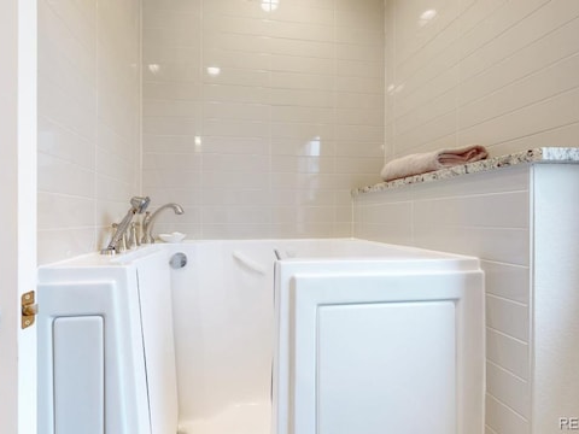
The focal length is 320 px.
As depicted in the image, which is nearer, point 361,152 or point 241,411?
point 241,411

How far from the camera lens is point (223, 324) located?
1614 mm

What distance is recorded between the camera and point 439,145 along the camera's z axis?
1.65 meters

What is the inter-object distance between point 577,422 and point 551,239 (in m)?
0.48

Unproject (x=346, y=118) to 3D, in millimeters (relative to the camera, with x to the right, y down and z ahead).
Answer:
(340, -609, 2028)

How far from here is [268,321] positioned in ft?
5.46

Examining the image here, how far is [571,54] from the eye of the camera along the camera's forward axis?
1050mm

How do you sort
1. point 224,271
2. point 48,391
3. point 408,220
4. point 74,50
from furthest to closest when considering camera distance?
point 224,271
point 408,220
point 74,50
point 48,391

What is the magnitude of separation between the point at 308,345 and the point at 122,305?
1.60 ft

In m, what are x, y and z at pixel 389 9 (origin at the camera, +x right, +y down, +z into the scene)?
(0.59, -1.27, 2.04)

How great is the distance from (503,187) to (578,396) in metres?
0.57

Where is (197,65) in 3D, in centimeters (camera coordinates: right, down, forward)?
(-54, -87, 177)

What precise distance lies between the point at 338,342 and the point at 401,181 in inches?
32.1

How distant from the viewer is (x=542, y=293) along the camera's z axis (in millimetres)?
894

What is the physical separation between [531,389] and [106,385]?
1.05m

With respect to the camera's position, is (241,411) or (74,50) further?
(241,411)

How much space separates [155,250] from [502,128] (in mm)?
1480

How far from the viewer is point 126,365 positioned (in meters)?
0.72

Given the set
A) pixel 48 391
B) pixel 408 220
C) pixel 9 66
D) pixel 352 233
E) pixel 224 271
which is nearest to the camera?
pixel 9 66

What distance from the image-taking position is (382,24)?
6.83ft

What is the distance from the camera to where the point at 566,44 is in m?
1.06

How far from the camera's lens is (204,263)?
1.65 meters

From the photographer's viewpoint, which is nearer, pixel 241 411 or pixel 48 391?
pixel 48 391
